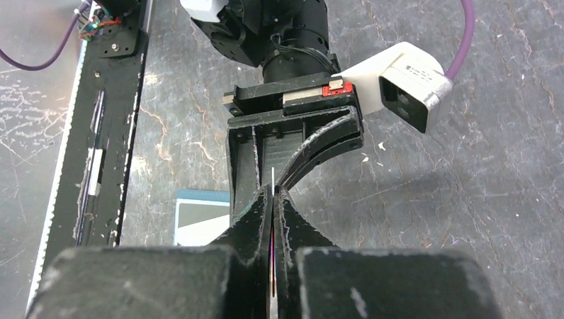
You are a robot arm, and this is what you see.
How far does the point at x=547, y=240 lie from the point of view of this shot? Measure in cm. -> 31.4 centimeters
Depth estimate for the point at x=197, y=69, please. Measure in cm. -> 45.9 centimeters
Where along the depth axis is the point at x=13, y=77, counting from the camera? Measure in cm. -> 53.9 centimeters
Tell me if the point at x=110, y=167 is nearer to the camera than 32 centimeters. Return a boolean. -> false
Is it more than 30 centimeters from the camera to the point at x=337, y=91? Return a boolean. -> false
